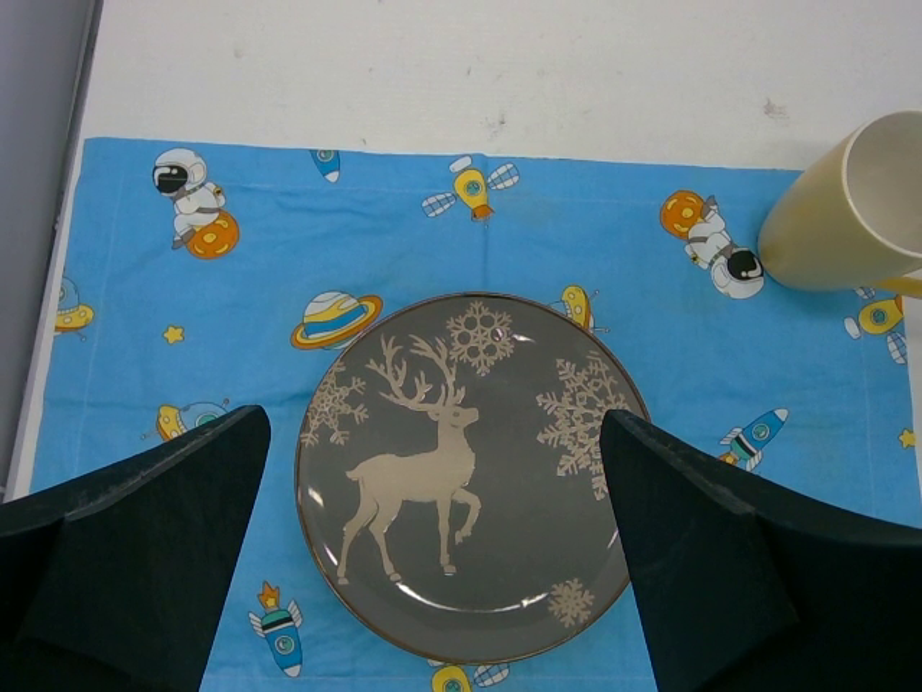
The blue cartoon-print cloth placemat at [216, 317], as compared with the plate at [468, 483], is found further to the left in the image.
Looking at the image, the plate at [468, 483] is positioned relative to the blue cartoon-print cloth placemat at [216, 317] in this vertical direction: down.
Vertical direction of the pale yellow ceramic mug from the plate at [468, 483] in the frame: up
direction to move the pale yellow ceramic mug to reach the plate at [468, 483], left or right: left
